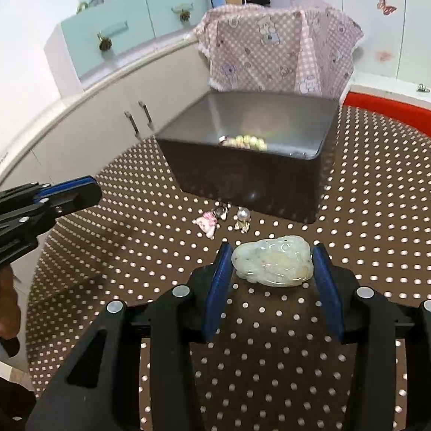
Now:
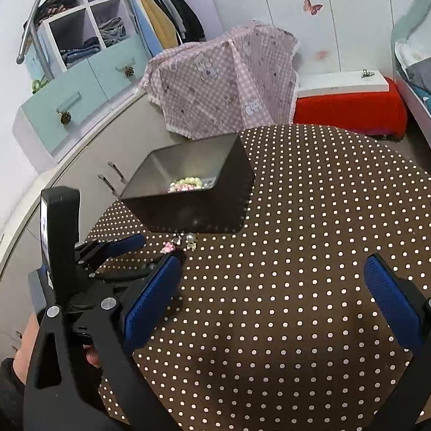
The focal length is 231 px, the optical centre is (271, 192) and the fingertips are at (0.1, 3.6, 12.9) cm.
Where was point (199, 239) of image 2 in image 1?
[254, 219]
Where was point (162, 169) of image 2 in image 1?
[216, 116]
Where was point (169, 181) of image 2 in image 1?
[220, 135]
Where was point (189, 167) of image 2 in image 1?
[250, 123]
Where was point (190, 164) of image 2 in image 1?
[252, 120]
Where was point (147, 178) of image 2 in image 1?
[197, 121]
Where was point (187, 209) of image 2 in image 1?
[240, 176]
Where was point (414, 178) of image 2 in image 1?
out of view
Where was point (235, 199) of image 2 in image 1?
[317, 181]
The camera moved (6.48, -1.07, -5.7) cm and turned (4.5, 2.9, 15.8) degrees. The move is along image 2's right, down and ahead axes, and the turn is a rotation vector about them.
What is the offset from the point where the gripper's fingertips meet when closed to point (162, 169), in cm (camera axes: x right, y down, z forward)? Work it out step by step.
Same point in image 1: (216, 116)
Lens distortion: too large to triangulate
Depth by eye ≈ 31.2 cm
Right of the camera ≈ -16.0 cm
Down from the camera ≈ -3.4 cm
From the fingertips = (right, down, depth) - fingertips = (-16.0, -3.4, 31.2) - (0.1, 3.6, 12.9) = (-16.1, -7.0, 18.3) cm
Between the fingers? no
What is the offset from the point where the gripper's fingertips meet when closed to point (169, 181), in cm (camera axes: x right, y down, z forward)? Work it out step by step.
Same point in image 1: (220, 135)
Lens distortion: too large to triangulate
Depth by eye ≈ 32.8 cm
Right of the camera ≈ -15.5 cm
Down from the camera ≈ -1.6 cm
From the fingertips = (right, down, depth) - fingertips = (-15.5, -1.6, 32.8) - (0.1, 3.6, 12.9) = (-15.6, -5.2, 19.9) cm
Between the fingers? no
